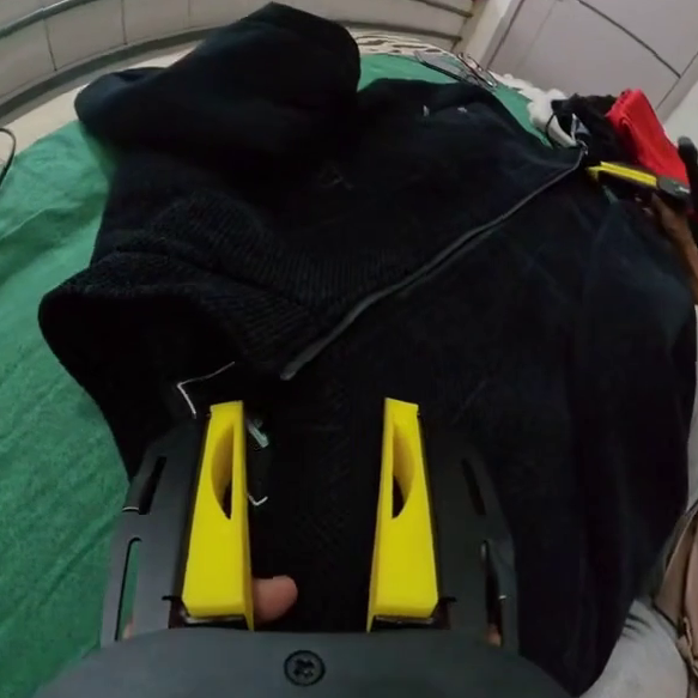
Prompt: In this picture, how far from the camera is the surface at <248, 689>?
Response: 3.3 cm.

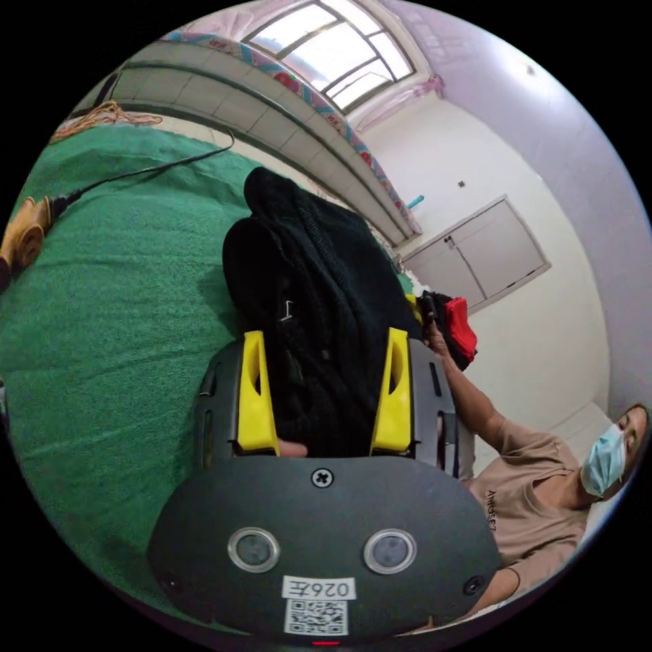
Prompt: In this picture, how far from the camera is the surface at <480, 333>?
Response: 204.1 cm.

